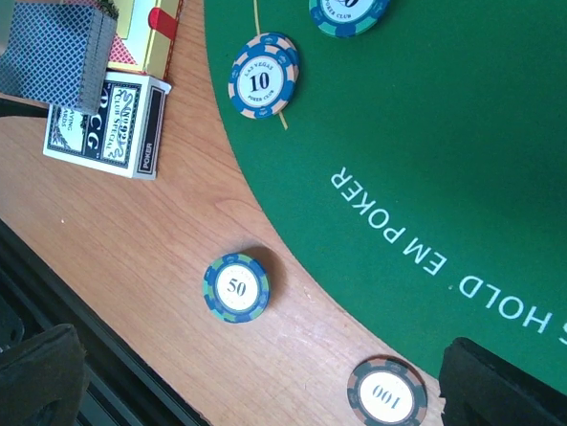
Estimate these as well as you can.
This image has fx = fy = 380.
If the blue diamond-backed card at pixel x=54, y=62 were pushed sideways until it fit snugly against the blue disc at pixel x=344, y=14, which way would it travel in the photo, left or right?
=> right
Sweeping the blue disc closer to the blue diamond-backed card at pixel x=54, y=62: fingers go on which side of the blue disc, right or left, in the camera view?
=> right
